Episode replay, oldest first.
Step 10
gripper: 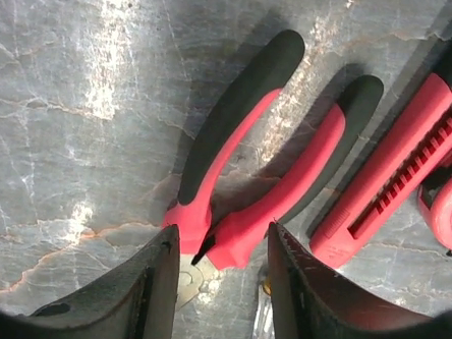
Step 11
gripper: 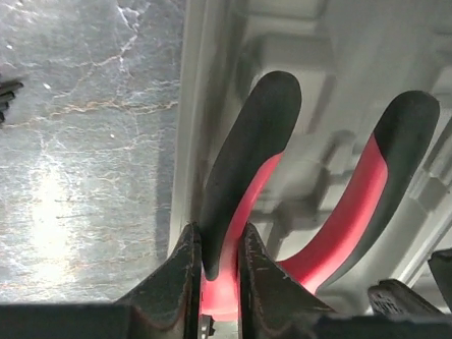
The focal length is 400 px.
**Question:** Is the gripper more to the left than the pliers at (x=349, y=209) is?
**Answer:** Yep

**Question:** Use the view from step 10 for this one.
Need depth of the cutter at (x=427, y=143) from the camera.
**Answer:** 0.17 meters

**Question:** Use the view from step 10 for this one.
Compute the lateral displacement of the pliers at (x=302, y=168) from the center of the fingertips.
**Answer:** 0.03 meters to the right

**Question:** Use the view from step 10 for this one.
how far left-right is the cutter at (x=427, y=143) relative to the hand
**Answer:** 0.09 meters to the right

